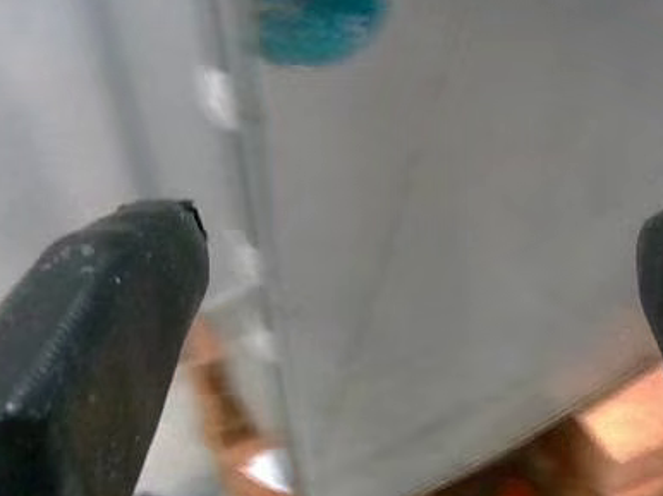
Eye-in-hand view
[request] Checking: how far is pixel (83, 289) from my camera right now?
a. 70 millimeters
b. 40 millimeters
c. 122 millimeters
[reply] a.
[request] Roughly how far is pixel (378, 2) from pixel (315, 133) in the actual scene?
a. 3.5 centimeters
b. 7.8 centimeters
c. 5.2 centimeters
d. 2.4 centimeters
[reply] b.
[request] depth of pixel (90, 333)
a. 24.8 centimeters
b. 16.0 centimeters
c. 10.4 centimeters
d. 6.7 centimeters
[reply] d.
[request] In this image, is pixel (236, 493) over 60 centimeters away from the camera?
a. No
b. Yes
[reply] b.
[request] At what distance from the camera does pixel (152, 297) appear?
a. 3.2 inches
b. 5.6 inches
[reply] a.
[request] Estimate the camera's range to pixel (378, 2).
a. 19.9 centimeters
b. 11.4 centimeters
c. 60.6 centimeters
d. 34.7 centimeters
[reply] d.
